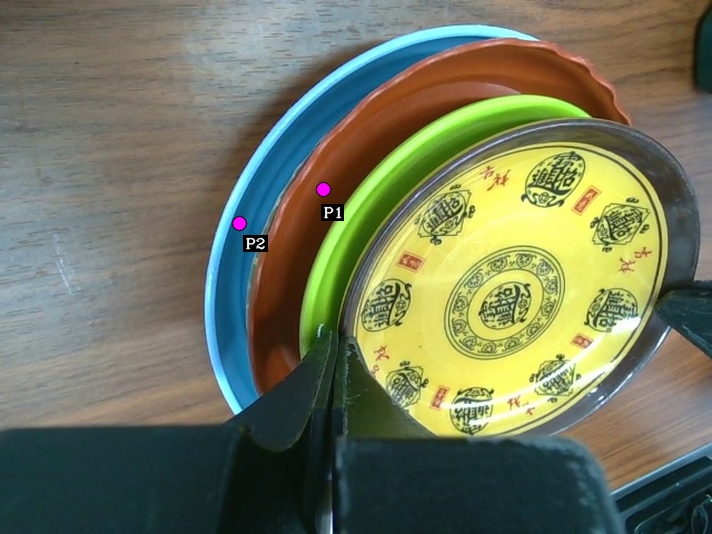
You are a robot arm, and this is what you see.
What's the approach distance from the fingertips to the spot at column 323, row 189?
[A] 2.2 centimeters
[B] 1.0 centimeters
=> A
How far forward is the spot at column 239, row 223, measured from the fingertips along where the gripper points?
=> 2.1 centimeters
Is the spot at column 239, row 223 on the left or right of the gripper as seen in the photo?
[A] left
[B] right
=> A
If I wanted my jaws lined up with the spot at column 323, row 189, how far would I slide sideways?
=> Left by 0.3 centimeters
